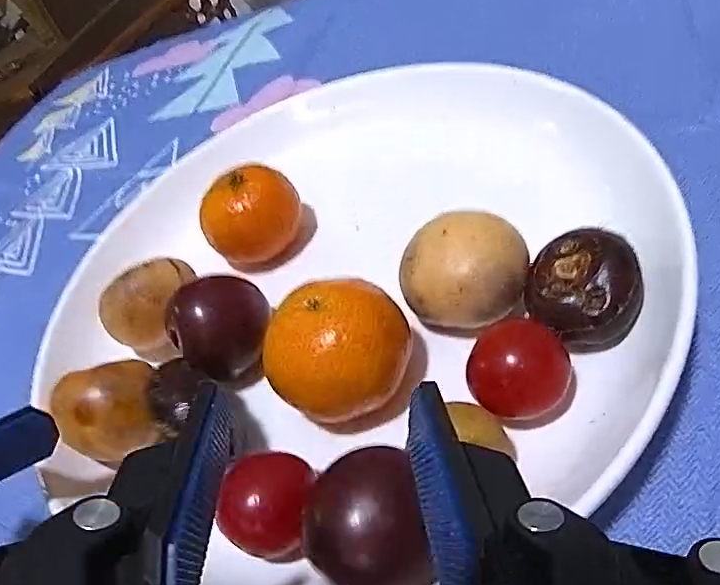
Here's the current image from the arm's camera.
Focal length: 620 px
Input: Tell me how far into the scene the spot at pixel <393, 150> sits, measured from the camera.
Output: 28.8 centimeters.
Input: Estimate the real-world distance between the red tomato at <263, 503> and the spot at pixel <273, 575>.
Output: 2.7 centimeters.
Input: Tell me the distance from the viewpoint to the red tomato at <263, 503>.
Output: 16.6 centimeters.
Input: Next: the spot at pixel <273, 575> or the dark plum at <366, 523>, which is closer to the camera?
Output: The dark plum at <366, 523>.
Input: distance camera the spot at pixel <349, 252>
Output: 26.2 centimeters.
